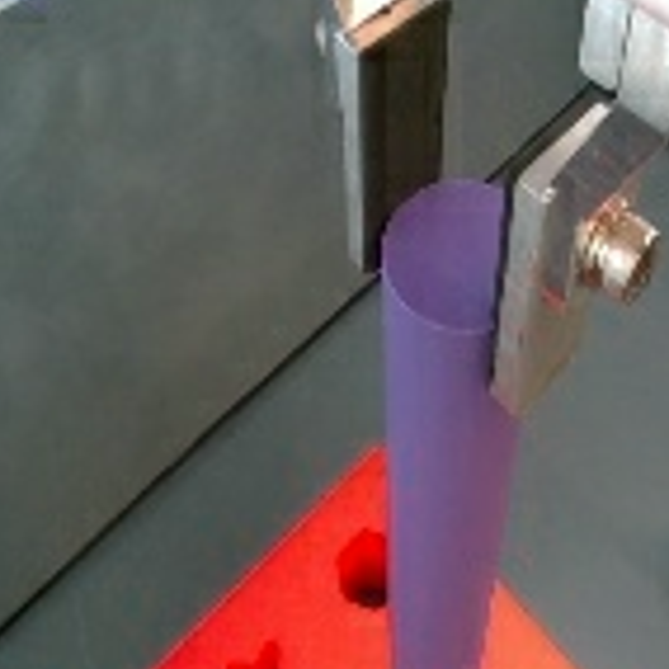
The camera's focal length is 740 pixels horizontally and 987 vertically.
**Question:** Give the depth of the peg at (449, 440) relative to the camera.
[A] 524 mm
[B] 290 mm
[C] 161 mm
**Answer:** [C] 161 mm

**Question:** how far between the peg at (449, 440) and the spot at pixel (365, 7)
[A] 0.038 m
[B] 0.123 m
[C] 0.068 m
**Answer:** [C] 0.068 m

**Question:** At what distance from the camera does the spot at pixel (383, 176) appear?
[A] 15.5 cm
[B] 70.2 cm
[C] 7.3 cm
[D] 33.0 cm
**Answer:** [A] 15.5 cm

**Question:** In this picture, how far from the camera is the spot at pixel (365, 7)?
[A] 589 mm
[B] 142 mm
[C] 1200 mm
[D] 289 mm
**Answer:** [B] 142 mm

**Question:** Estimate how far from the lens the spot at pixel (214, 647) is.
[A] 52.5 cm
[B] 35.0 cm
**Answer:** [B] 35.0 cm

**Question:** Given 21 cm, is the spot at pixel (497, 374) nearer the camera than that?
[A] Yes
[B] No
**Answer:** [A] Yes

